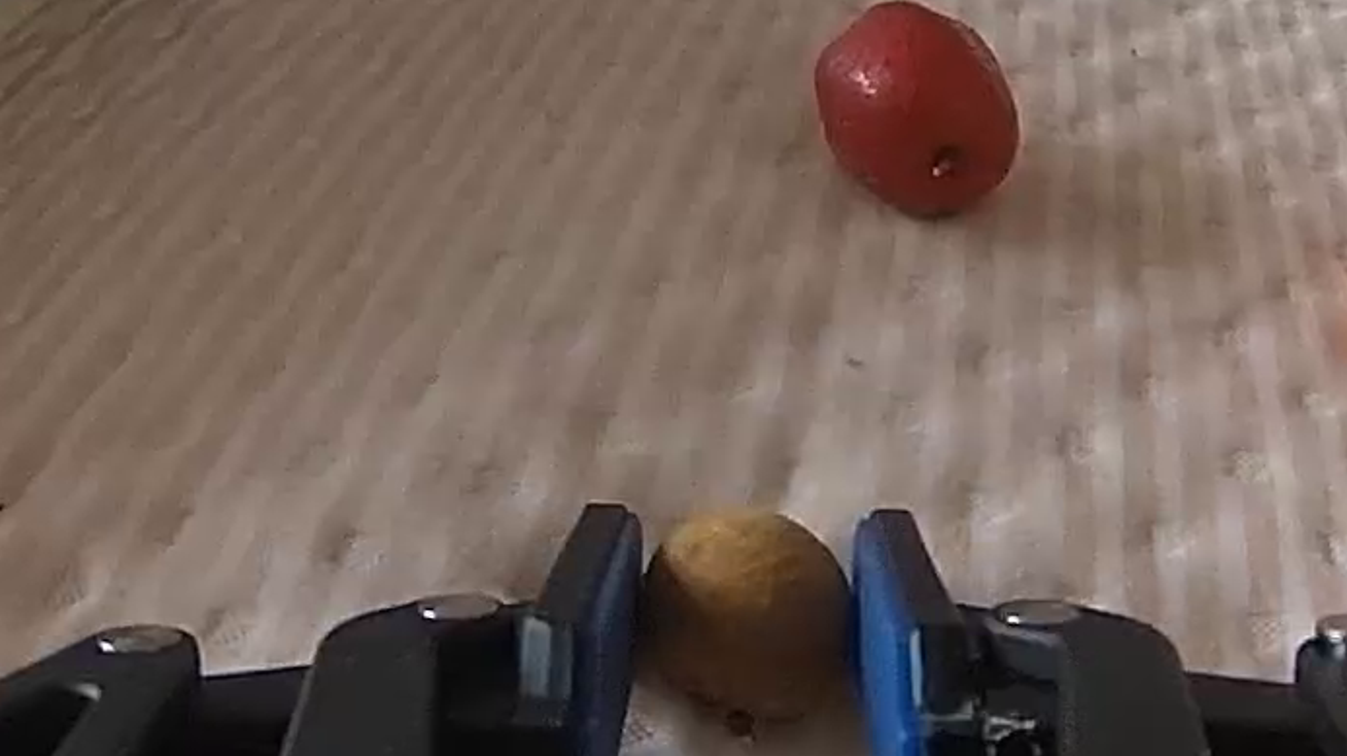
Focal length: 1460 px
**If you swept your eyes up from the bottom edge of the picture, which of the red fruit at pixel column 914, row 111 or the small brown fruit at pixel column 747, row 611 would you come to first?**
the small brown fruit

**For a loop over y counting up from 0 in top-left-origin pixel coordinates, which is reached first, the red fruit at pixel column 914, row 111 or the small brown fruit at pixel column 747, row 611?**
the red fruit

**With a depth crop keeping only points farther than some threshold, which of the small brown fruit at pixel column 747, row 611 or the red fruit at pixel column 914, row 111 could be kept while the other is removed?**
the red fruit

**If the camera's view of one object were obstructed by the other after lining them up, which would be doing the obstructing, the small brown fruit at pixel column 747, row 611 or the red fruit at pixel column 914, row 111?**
the small brown fruit

